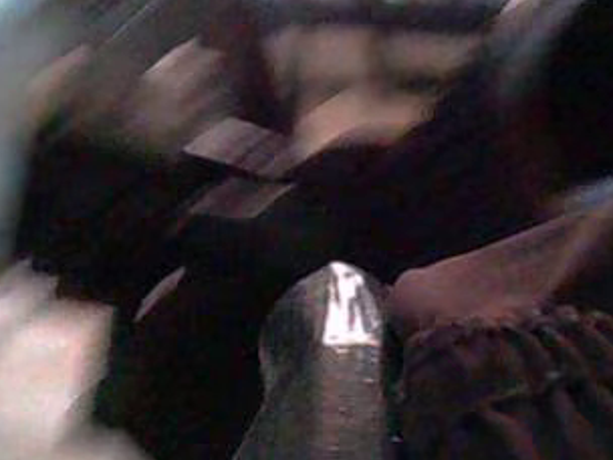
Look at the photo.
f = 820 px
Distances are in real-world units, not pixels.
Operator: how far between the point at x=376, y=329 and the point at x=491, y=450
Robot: 0.8 in
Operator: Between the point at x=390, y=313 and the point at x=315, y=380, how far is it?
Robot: 0.7 in
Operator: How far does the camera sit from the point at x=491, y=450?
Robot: 2.4 in
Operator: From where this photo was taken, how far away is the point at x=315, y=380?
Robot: 2.7 in
